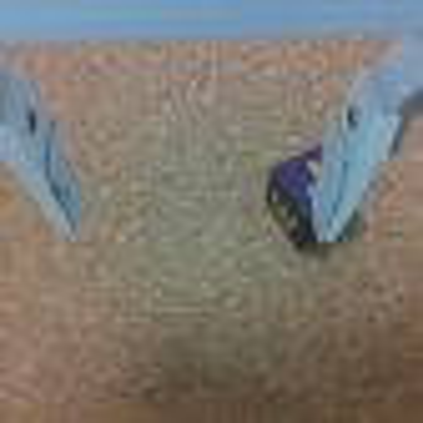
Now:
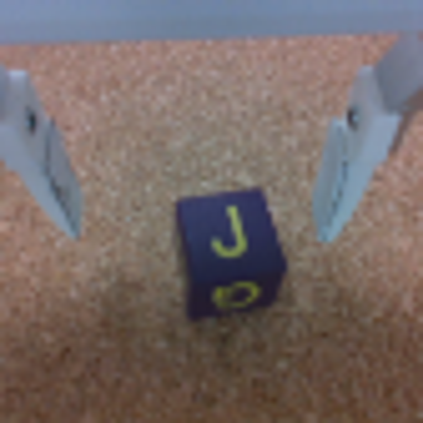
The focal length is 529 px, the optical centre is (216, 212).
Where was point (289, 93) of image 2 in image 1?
[301, 68]
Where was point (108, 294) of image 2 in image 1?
[235, 249]
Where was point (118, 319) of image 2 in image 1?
[250, 263]
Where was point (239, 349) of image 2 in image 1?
[339, 259]
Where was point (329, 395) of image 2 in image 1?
[409, 270]
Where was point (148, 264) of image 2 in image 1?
[253, 221]
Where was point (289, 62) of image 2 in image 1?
[292, 44]
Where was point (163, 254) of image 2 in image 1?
[261, 211]
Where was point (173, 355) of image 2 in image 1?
[297, 275]
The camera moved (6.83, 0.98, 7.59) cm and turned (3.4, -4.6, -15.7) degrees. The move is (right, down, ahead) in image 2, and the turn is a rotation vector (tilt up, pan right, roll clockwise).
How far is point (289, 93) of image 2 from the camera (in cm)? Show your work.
In image 1: (301, 68)
Lens distortion: small
Corrected for the turn = (301, 68) rotated by (-3.4, 4.6, 15.7) degrees = (375, 133)
Parallax in x = 375 - 289 = 86 px
Pixels from centre = 375 - 216 = 159 px
Depth = (focal length * move right - pixels from centre * move ahead) / parallax = (529 * 6.83 - 159 * 7.59) / 86 = (3613.07 - 1206.81) / 86 = 2406.26 / 86 = 28.0 cm
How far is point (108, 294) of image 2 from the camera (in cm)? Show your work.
In image 1: (235, 249)
Lens distortion: small
Corrected for the turn = (235, 249) rotated by (-3.4, 4.6, 15.7) degrees = (262, 290)
Parallax in x = 262 - 108 = 154 px
Pixels from centre = 262 - 216 = 46 px
Depth = (focal length * move right - pixels from centre * move ahead) / parallax = (529 * 6.83 - 46 * 7.59) / 154 = (3613.07 - 349.14) / 154 = 3263.93 / 154 = 21.2 cm
